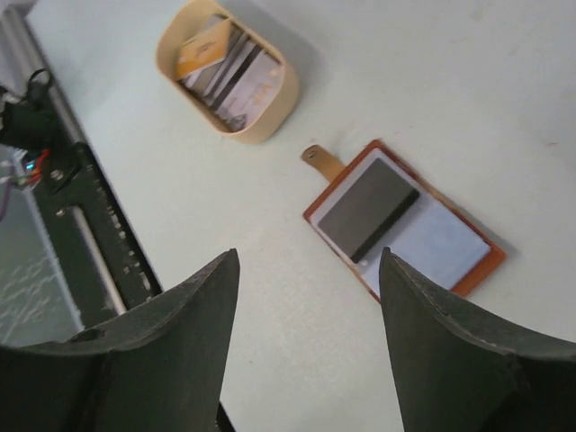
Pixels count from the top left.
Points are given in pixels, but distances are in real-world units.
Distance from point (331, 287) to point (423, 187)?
4.9 inches
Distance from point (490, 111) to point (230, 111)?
10.4 inches
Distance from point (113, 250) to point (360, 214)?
13.2 inches
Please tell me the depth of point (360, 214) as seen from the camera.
13.7 inches
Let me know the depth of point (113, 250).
20.1 inches
